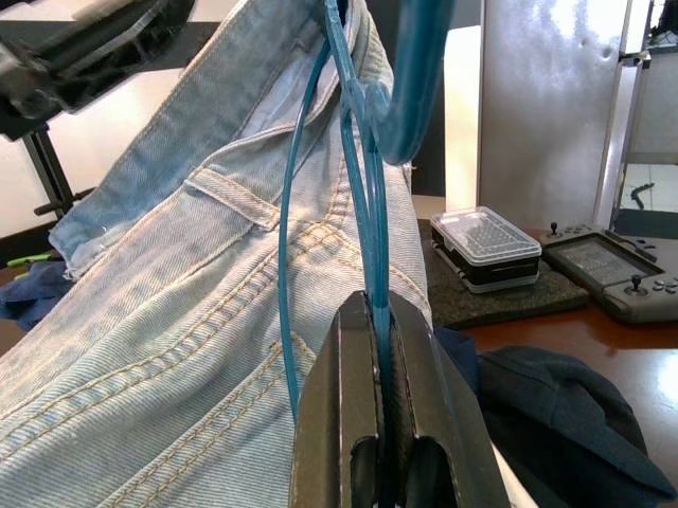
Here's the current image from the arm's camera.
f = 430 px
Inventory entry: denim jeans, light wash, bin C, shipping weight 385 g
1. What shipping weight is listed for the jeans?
385 g
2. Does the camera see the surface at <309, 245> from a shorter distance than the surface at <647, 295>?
Yes
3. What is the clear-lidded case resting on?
a dark, flat slab
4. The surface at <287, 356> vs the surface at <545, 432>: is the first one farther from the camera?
No
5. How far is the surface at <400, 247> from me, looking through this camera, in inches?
5.7 inches
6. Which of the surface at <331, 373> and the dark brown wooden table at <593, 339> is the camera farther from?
The dark brown wooden table at <593, 339>
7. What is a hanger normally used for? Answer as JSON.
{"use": "hanging up clothes"}
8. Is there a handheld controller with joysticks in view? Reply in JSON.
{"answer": "yes"}
